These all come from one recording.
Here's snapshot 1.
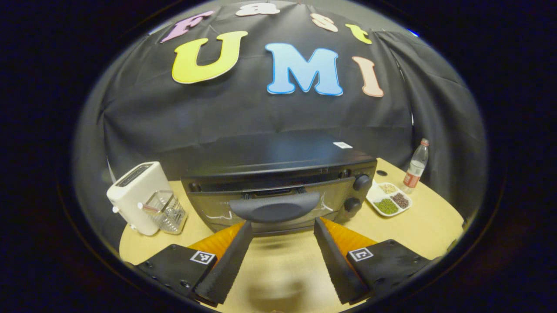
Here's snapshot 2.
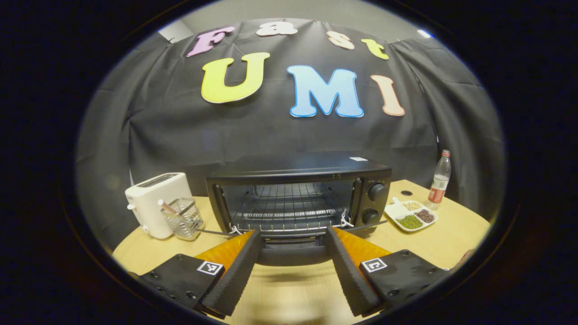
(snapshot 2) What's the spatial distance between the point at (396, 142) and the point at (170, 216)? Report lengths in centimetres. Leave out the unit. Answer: 100.3
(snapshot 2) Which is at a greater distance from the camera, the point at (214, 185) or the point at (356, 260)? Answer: point at (214, 185)
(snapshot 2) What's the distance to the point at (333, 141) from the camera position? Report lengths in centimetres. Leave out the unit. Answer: 61.4
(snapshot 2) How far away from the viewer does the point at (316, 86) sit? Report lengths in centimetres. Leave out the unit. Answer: 57.7
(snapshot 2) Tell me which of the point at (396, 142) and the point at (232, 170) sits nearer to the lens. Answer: point at (232, 170)
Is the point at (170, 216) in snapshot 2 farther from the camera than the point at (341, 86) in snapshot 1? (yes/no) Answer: No.
